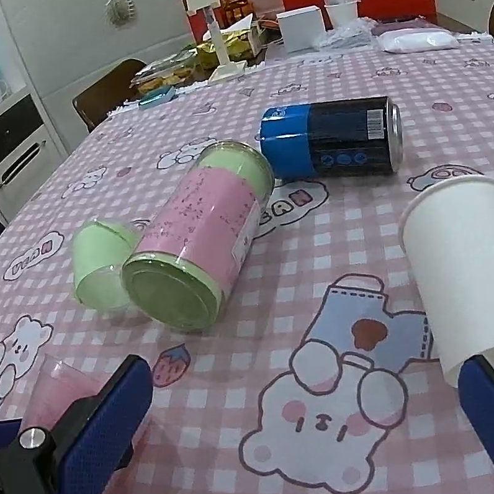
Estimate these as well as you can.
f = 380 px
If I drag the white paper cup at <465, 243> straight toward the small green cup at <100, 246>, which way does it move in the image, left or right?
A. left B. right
A
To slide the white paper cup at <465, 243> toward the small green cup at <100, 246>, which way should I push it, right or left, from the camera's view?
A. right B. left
B
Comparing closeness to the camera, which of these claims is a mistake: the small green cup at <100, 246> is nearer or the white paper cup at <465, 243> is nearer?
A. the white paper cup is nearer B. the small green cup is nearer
B
